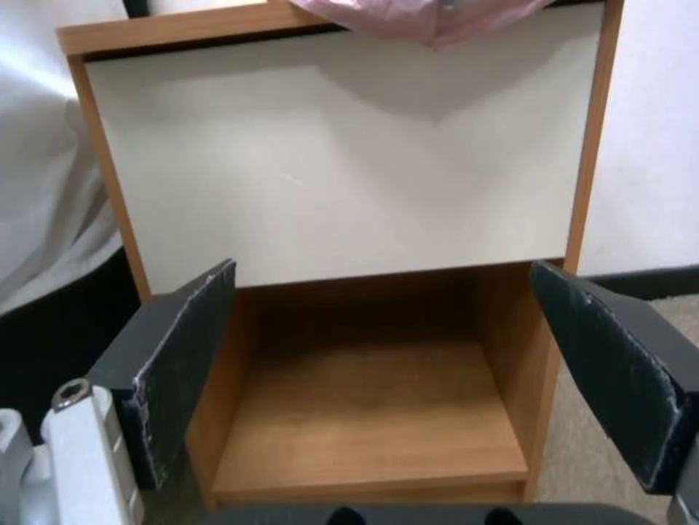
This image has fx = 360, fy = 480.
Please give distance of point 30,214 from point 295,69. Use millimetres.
220mm
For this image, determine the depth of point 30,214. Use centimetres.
26.6cm
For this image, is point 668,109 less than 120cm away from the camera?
yep
